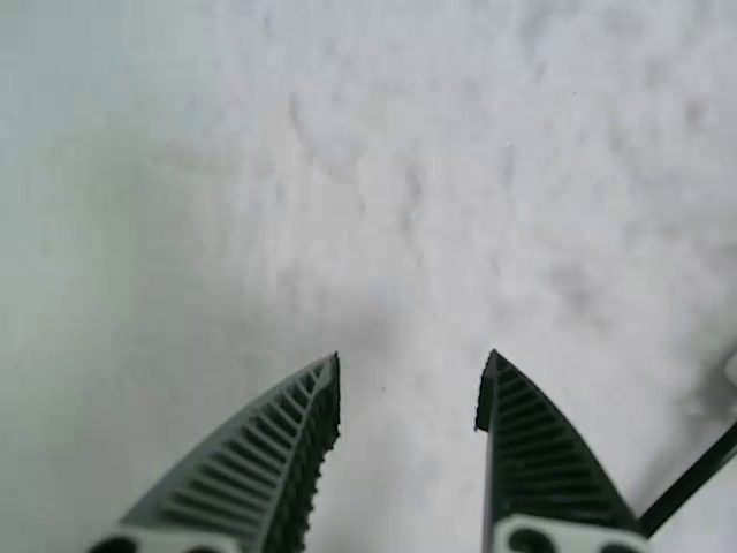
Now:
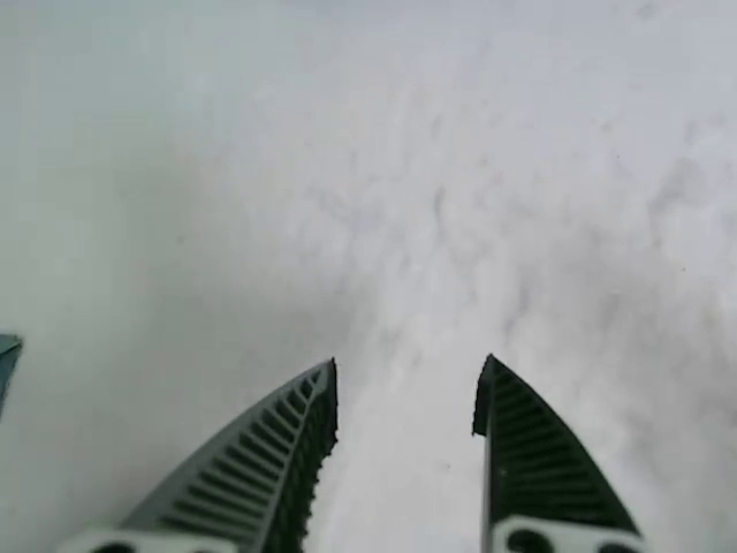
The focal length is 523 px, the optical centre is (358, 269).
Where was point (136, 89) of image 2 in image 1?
out of view
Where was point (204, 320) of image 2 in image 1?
[100, 326]
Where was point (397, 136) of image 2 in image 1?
[230, 57]
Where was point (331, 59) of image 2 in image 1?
out of view
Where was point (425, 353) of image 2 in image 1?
[330, 281]
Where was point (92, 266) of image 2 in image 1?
out of view
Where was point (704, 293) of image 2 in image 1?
[608, 110]
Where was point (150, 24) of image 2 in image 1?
out of view
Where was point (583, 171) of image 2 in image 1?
[438, 21]
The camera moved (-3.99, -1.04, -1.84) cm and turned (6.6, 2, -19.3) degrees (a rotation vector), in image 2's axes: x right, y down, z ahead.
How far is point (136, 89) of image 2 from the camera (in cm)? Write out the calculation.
Match in image 1: out of view, so can't triangulate
Depth ≈ 20.8 cm
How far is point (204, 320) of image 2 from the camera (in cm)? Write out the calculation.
Match in image 1: (100, 326)
Lens distortion: small
Without the rotation = (100, 326) rotated by (-6.6, -2, 19.3) degrees = (60, 293)
Parallax in x = 60 - 204 = -144 px
Pixels from centre = 60 - 358 = -298 px
Depth = (focal length · move right - pixels from centre · move ahead) / parallax = (523 · (-3.99) - (-298) · (-1.84)) / (-144) = (-2086.77 - 548.32) / (-144) = -2635.09 / (-144) = 18.3 cm
